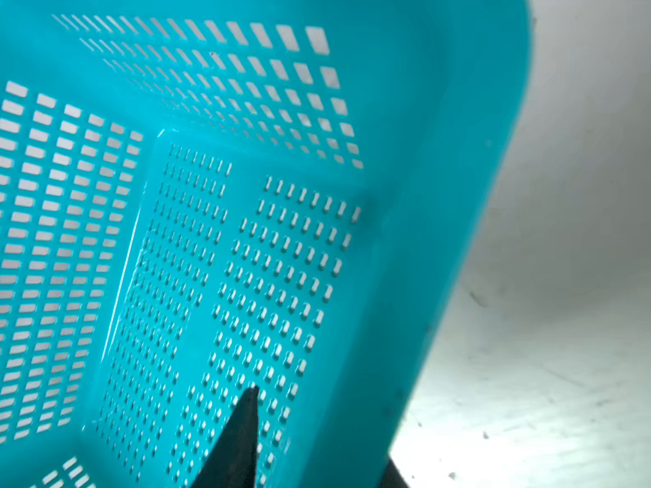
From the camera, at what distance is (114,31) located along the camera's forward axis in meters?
0.116

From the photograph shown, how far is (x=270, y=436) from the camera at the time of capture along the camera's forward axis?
16.8 cm

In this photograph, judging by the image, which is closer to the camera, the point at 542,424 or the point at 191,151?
the point at 542,424

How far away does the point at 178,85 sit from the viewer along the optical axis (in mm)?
138

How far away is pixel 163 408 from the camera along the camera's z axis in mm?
200

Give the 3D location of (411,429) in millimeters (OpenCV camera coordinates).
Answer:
(43, 88, 150)

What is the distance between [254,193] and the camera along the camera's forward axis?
0.182m

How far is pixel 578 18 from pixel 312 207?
0.142 metres

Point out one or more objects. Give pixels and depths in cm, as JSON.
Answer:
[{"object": "teal basket", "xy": [158, 254], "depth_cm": 21.5}]

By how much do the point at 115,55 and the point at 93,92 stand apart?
58 millimetres

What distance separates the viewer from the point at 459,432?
0.468ft

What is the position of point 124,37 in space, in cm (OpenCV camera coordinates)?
(-9.0, -8.7, 11.7)

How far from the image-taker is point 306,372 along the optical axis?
0.164 m

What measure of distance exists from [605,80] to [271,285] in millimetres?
179

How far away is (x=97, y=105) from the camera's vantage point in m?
0.181

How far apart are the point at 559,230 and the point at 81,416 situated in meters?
0.358

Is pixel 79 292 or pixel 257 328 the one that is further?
pixel 79 292

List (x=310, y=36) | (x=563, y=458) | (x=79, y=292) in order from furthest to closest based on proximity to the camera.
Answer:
(x=79, y=292), (x=563, y=458), (x=310, y=36)
